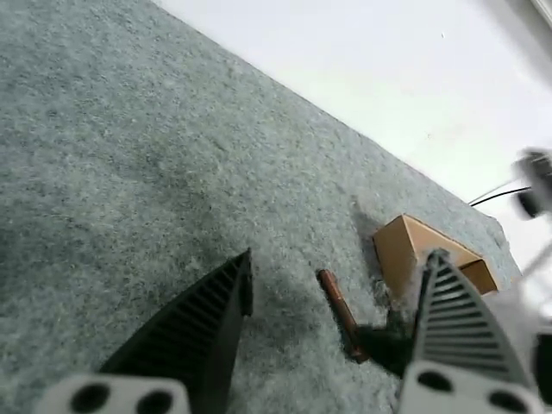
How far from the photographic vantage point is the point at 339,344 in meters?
0.278

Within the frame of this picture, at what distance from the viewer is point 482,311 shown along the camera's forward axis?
0.095 m

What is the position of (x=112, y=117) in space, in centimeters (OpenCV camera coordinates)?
(-11.0, -6.0, 26.3)

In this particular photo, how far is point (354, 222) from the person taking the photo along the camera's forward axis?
389mm

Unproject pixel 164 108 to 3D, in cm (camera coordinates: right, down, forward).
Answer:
(-8.7, -7.6, 30.3)

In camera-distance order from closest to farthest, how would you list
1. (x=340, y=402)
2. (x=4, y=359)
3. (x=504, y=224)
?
(x=4, y=359)
(x=340, y=402)
(x=504, y=224)

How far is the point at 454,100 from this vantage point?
51.6cm

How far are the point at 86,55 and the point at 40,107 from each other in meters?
0.071

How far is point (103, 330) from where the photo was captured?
0.600 ft

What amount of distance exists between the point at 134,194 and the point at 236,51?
0.260 meters

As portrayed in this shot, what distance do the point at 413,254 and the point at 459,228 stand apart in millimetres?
272

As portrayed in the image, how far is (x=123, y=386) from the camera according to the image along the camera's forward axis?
0.074 metres

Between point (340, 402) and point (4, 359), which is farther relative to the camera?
point (340, 402)

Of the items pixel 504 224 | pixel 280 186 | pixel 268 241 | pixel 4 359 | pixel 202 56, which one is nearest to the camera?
pixel 4 359

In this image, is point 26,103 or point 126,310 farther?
point 26,103

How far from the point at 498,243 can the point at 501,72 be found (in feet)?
0.995

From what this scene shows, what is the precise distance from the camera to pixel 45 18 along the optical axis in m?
0.276

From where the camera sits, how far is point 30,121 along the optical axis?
22.2 cm

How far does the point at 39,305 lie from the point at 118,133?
12.7 centimetres

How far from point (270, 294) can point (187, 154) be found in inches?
4.69

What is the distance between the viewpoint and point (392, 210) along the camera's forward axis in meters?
0.464

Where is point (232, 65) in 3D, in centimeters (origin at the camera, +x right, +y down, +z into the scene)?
(-4.6, -14.9, 41.3)
